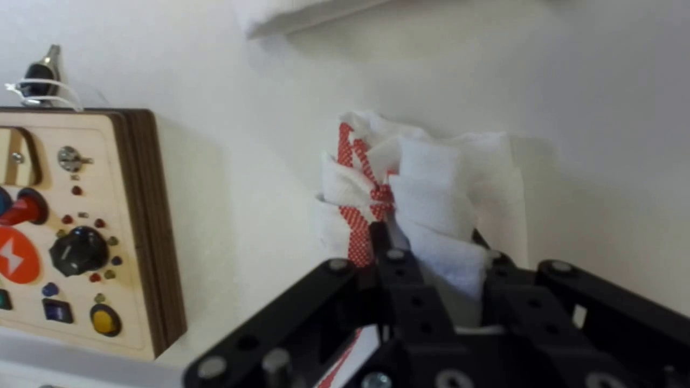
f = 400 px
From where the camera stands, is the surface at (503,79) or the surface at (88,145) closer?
Looks like the surface at (503,79).
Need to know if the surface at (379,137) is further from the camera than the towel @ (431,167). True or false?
true
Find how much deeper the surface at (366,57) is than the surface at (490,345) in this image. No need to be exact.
86 mm farther.
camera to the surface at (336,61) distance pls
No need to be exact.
The camera is 183 mm from the surface at (336,61).
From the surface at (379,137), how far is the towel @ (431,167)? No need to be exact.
Around 38 mm.
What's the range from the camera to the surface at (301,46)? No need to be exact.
It's roughly 186 mm from the lens.
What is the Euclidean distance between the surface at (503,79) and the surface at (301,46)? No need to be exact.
About 92 mm, straight-line.
